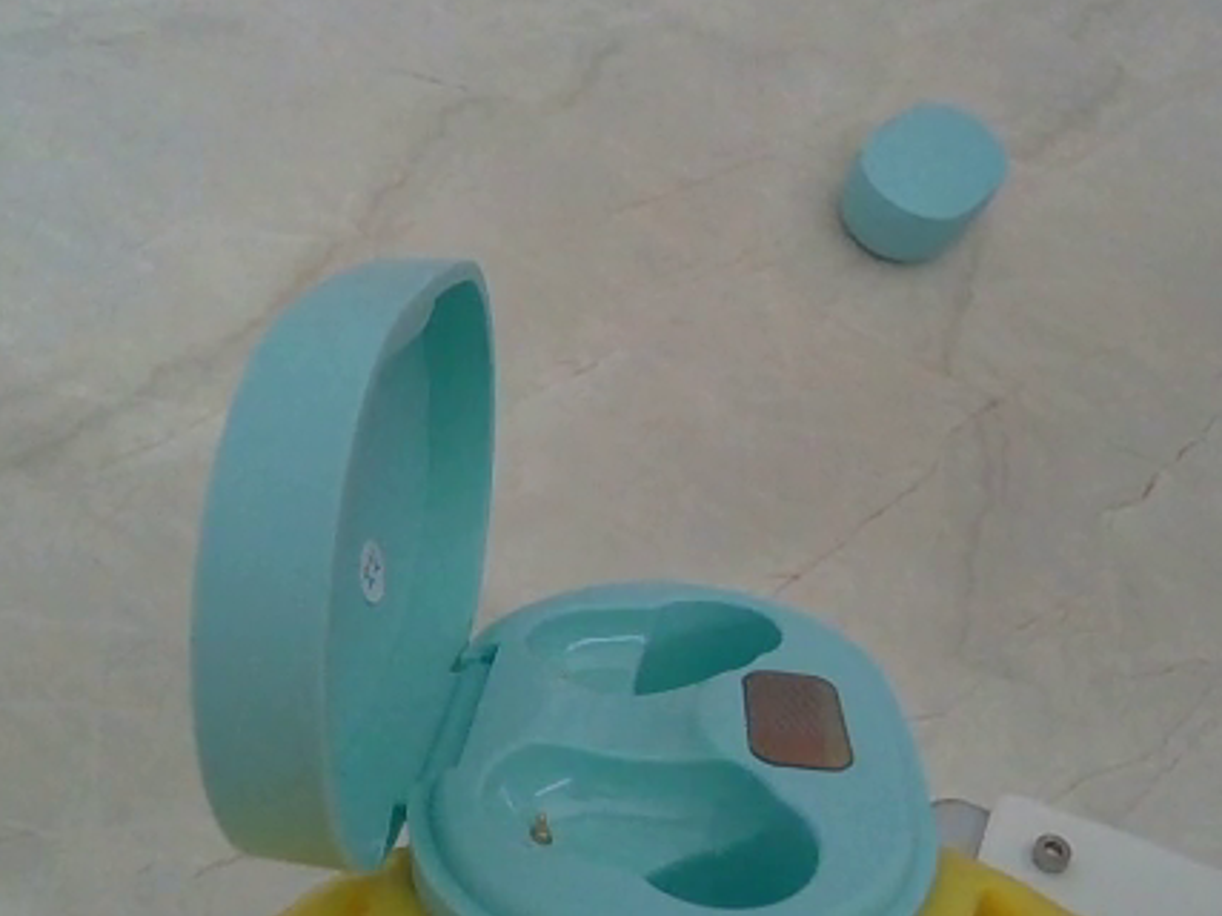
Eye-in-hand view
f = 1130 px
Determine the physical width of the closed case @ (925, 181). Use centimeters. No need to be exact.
4 centimeters
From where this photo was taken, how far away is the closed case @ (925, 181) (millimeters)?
347 millimeters
